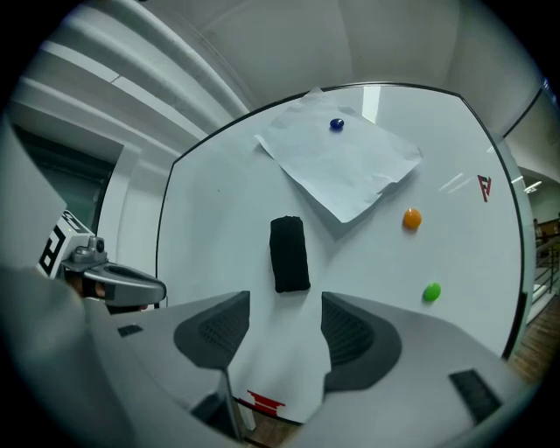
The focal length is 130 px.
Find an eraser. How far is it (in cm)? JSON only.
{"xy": [289, 253], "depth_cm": 18.7}
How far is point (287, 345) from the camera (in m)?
0.194
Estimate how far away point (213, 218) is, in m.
0.316
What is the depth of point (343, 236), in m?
0.196
